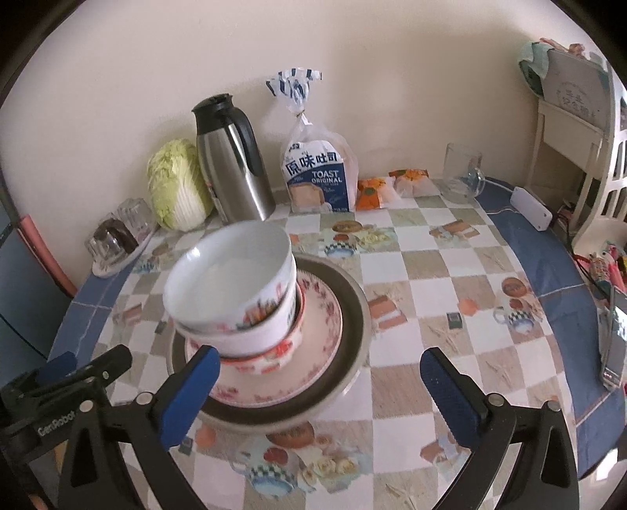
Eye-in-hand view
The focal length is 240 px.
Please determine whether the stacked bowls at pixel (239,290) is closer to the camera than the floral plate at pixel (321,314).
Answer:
yes
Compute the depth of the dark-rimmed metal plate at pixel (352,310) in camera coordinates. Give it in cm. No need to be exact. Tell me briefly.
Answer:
I'd say 25 centimetres.
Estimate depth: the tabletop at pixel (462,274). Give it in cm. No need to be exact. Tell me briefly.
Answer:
Roughly 32 centimetres.
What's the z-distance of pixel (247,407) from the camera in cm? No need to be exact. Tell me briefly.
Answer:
Pixel (247,407) sits about 18 centimetres away.
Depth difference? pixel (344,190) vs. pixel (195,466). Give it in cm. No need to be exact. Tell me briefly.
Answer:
Estimated 23 centimetres.
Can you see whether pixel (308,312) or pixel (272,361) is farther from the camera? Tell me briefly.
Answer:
Pixel (308,312), by depth.
